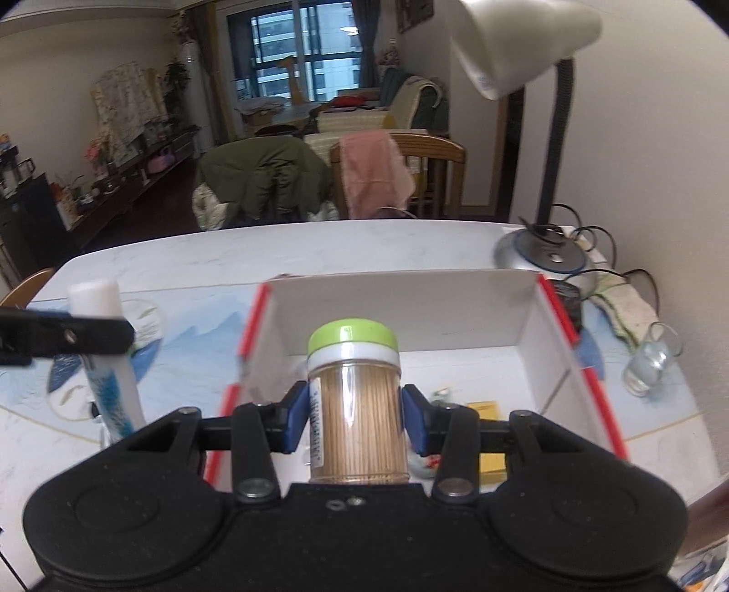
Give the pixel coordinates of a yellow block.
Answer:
(482, 407)

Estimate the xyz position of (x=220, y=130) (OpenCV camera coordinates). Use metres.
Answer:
(-2.049, -2.701, 4.231)

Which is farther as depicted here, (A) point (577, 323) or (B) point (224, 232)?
(B) point (224, 232)

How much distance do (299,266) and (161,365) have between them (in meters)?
0.264

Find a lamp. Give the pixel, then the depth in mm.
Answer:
(541, 254), 472 mm

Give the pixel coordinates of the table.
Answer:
(318, 246)

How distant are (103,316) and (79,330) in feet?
0.068

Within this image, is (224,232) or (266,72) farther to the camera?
(266,72)

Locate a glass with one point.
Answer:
(649, 366)

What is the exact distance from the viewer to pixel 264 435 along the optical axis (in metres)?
0.078

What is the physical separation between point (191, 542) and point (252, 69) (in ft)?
17.957

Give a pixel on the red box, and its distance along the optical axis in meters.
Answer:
[460,313], 0.354 meters

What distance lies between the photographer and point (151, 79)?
2865 mm

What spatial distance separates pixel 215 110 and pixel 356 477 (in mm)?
5379

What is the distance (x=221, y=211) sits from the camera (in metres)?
1.285

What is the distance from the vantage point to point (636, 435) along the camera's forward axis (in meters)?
0.270

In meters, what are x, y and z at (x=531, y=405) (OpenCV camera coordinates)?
(0.188, 0.101, 0.324)

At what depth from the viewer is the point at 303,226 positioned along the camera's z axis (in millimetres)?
640

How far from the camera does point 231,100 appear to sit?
13.253 ft

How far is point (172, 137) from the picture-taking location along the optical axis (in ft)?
11.420

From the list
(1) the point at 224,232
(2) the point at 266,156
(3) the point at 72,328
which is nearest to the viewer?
(3) the point at 72,328

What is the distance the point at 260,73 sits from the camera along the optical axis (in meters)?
3.923

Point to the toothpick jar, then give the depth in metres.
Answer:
(356, 405), 0.125 metres
